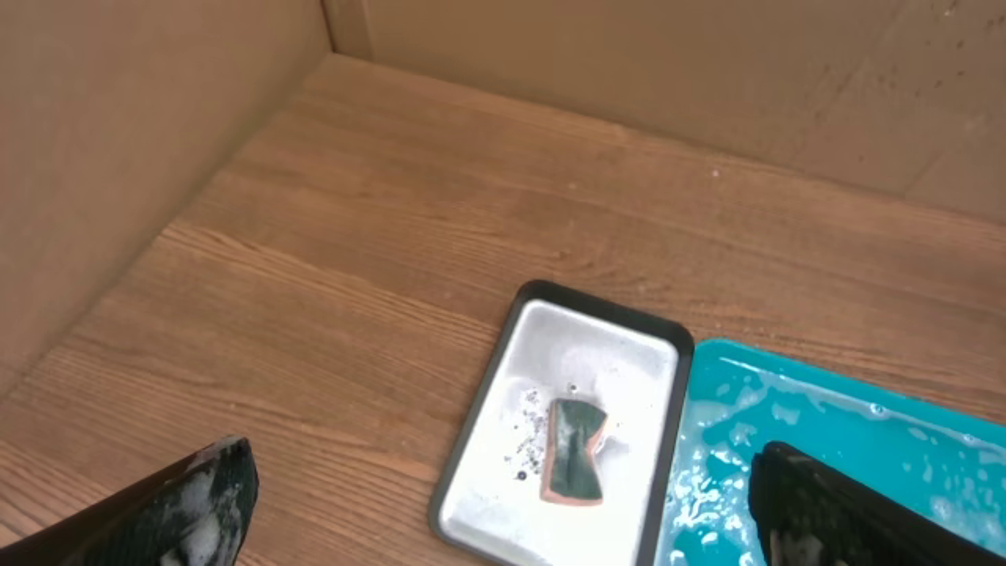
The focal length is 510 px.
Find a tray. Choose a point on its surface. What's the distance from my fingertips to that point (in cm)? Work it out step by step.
Where the fingertips would meet: at (500, 465), depth ≈ 9.5 cm
Tray: at (588, 351), depth ≈ 53.6 cm
Forward = object depth - fingertip depth = 53.6 - 9.5 = 44.1 cm
Right of the fingertips ≈ 8.8 cm
Down from the fingertips ≈ 3.6 cm
Total distance = sqrt(forward^2 + right^2 + down^2) = sqrt(44.1^2 + 8.8^2 + 3.6^2) = 45.1 cm
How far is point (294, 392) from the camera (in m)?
0.516
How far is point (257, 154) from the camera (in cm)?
69.1
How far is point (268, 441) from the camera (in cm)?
48.9
